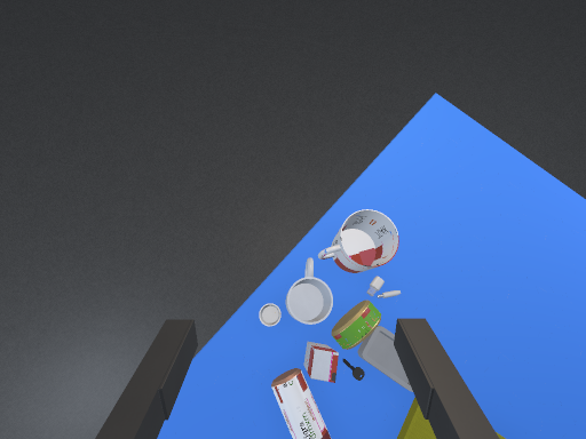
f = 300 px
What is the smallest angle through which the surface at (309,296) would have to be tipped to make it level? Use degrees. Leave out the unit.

0

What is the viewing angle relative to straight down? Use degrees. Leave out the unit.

17

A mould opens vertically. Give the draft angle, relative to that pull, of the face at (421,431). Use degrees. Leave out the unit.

90

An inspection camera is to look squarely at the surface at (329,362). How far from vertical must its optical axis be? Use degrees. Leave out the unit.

0

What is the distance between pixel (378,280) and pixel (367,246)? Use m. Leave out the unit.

0.07

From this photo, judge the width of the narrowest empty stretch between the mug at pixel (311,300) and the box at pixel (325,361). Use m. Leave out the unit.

0.03

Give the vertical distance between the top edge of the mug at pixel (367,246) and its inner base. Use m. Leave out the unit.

0.10

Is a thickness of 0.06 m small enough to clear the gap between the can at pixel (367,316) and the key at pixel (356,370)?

no

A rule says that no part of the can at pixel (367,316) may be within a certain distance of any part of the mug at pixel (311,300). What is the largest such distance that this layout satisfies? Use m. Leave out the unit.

0.03

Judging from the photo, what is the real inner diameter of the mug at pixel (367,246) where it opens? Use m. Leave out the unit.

0.09

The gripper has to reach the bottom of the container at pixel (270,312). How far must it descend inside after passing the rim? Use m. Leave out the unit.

0.03

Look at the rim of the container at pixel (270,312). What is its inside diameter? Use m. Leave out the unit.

0.03

